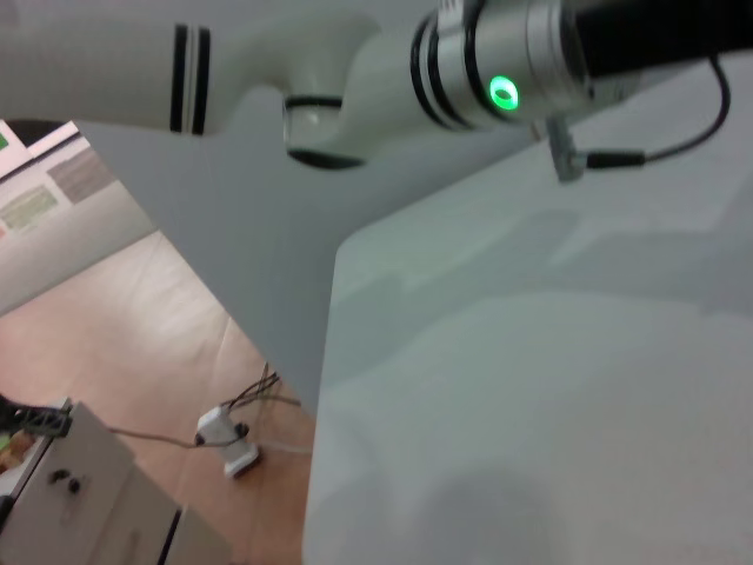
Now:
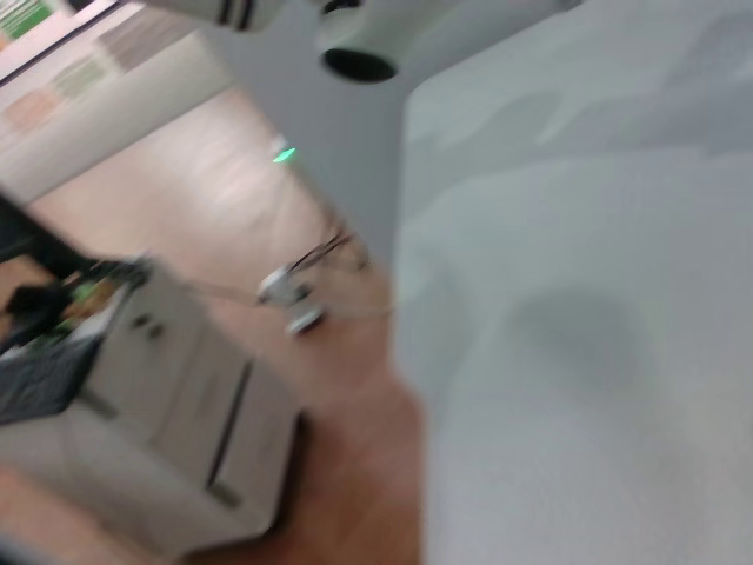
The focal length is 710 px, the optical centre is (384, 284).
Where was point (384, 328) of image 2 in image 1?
hidden
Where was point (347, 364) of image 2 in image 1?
[287, 510]
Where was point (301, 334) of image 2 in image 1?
[238, 477]
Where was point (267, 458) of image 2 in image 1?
out of view
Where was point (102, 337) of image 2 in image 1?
[14, 498]
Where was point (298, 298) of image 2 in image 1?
[235, 438]
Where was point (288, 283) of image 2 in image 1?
[226, 422]
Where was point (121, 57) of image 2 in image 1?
[70, 189]
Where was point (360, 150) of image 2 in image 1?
[288, 301]
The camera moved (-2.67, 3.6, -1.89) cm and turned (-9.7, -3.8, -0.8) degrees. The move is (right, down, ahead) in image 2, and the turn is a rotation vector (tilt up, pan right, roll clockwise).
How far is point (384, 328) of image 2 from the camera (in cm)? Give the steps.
Same point in image 1: hidden, so can't triangulate
Depth: about 175.2 cm
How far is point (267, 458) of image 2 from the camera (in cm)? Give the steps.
Same point in image 1: out of view, so can't triangulate
Depth: about 146.5 cm
